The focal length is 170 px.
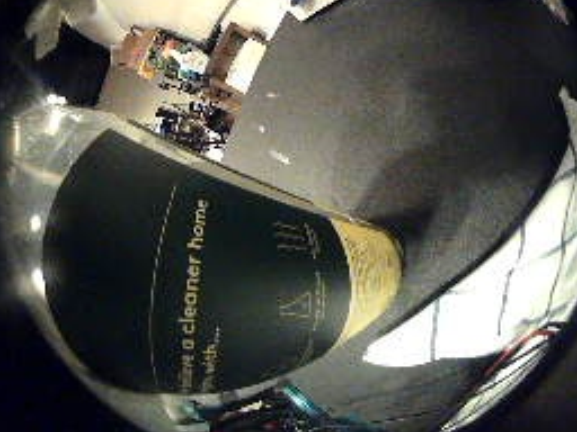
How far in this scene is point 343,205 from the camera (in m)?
0.16

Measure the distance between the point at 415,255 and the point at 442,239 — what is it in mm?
24

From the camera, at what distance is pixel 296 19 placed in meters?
0.20

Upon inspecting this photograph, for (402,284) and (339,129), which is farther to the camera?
(339,129)

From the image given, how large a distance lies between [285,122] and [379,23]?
195 mm

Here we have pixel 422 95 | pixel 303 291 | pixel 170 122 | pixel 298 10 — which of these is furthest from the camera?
pixel 170 122

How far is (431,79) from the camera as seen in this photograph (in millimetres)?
78

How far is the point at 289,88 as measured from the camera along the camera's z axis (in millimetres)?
218

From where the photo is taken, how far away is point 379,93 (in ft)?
0.39

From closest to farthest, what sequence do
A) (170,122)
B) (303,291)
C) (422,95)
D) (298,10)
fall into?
(303,291) → (422,95) → (298,10) → (170,122)

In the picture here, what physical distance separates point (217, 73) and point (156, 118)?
14.530 ft

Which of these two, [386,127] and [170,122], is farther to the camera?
[170,122]

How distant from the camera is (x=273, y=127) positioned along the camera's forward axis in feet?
0.81

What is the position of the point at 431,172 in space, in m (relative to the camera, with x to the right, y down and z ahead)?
(0.108, -0.025, 0.098)

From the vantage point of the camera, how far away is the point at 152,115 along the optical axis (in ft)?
10.55

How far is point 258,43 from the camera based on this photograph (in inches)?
21.29

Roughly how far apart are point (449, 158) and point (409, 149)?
3.4 cm

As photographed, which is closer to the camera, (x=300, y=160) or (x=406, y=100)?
(x=406, y=100)

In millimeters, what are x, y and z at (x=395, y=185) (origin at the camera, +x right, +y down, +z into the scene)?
(88, -20, 121)

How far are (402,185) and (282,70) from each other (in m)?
0.29

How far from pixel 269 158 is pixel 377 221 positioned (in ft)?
0.61

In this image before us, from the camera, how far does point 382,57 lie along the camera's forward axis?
105mm

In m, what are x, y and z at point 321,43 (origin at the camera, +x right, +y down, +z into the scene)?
(0.047, -0.255, 0.161)
